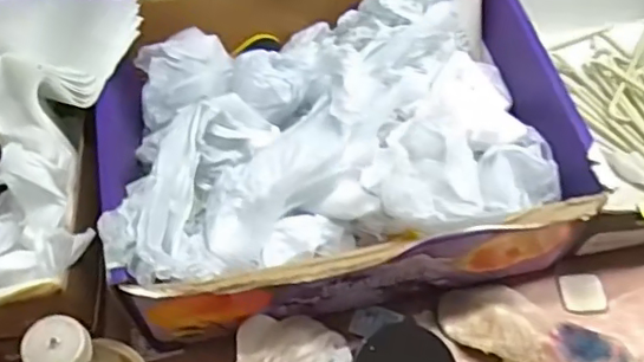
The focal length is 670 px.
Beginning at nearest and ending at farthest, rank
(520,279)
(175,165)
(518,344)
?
(175,165) < (518,344) < (520,279)

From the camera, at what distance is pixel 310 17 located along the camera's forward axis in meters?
0.713

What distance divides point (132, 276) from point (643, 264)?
494 mm

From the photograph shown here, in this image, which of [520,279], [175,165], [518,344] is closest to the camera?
[175,165]

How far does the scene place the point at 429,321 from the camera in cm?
64.1

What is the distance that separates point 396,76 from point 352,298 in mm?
206

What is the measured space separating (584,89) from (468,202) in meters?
0.334

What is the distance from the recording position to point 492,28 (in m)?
0.691

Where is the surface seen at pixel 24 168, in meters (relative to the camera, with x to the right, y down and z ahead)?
(-0.234, -0.009, 0.536)

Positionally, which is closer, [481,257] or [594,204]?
[594,204]

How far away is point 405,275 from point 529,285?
15.5cm

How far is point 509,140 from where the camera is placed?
597 millimetres

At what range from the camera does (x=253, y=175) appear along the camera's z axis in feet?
1.888

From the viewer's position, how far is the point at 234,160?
591 millimetres

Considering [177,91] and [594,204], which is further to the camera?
[177,91]

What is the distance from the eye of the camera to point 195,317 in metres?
0.575

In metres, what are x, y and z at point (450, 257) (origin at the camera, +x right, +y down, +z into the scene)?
(0.110, 0.065, 0.568)

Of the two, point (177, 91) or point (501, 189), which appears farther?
point (177, 91)

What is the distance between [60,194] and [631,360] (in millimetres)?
519

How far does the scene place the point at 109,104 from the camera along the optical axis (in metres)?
0.596

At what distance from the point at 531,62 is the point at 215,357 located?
0.403 meters

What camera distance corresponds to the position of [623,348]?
0.599m

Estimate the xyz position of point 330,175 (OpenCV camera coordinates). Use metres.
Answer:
(0.008, -0.004, 0.570)
